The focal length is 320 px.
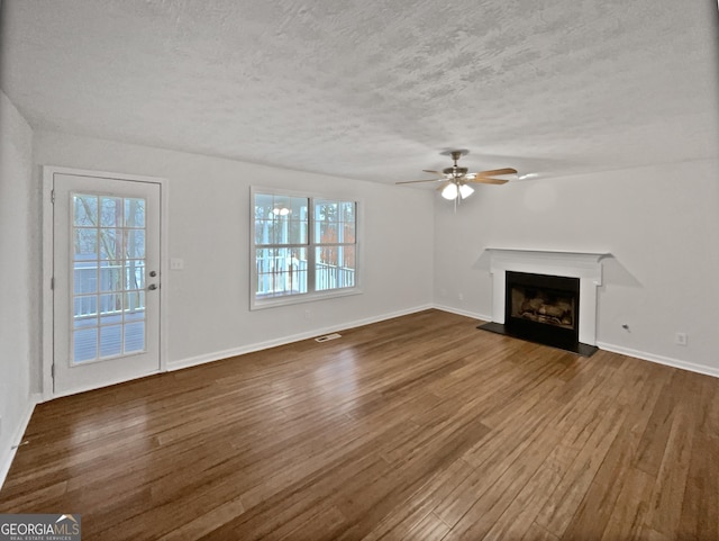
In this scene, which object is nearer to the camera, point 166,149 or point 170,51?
point 170,51

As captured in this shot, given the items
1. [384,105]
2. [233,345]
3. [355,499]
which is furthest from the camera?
[233,345]

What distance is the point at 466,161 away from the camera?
12.0 feet

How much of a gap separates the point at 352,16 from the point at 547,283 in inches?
183

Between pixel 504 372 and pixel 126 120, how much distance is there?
13.9 feet

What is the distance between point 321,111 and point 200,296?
253cm

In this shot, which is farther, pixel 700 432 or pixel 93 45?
pixel 700 432

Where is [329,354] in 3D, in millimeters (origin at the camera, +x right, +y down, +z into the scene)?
(-373, 1055, 3965)

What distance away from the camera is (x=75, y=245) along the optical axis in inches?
115

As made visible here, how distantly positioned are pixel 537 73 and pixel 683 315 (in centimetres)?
373

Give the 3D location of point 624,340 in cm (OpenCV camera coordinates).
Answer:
(343, 90, 410)

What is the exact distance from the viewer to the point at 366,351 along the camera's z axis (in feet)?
13.4

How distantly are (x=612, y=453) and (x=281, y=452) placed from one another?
2.30 meters

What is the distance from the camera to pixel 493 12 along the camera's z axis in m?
1.26

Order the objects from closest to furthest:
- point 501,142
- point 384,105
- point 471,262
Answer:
point 384,105 → point 501,142 → point 471,262

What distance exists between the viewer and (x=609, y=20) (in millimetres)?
1295

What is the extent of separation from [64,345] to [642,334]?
6319 mm

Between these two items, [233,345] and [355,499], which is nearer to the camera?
[355,499]

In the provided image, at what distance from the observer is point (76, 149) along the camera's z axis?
2871mm

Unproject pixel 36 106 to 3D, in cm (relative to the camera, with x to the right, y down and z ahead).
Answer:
(-222, -113, 218)

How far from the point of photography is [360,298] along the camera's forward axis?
5.27 metres

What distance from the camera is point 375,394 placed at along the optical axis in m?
3.00

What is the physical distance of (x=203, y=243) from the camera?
3635 mm
